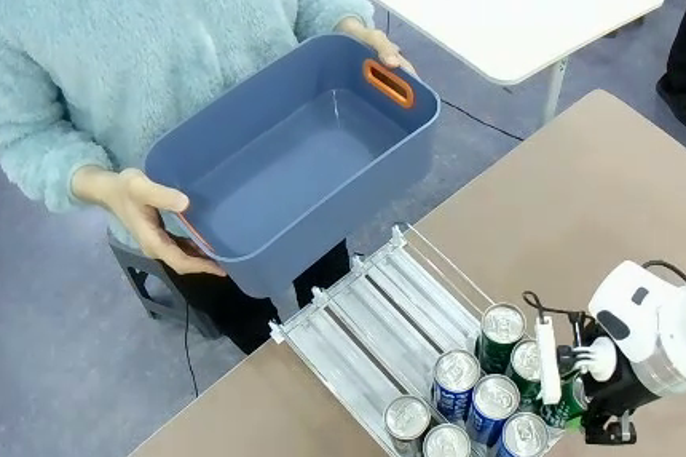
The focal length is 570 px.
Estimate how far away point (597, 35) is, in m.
1.099
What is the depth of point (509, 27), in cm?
109.5
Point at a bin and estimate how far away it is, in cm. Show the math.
Position in the image: (283, 162)
Endpoints: (196, 235), (403, 71)
Size in the image = √((403 - 196)² + (235 - 71)²) = 264 px
Physical size ≈ 29.6 cm
Depth = focal length · physical size / size in the image = 570 · 29.6 / 264 = 63.9 cm
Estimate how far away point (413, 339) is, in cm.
79.3
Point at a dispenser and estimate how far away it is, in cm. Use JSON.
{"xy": [364, 309], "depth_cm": 81.3}
